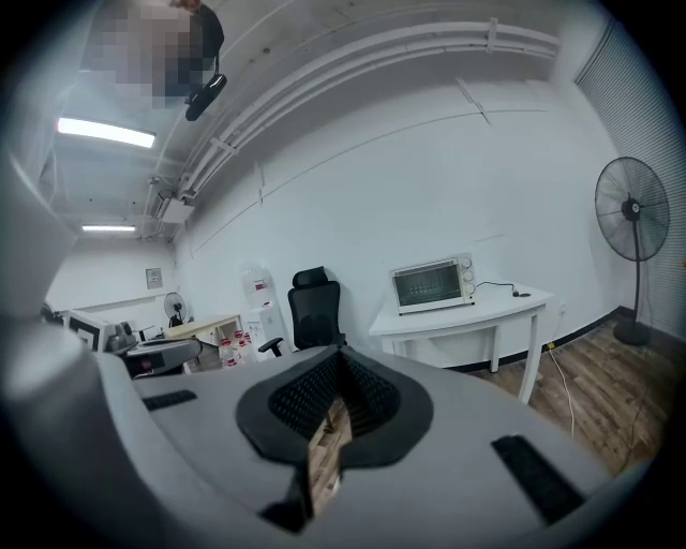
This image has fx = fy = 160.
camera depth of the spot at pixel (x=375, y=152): 3.9ft
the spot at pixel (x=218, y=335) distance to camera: 8.1ft
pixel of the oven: (x=431, y=284)
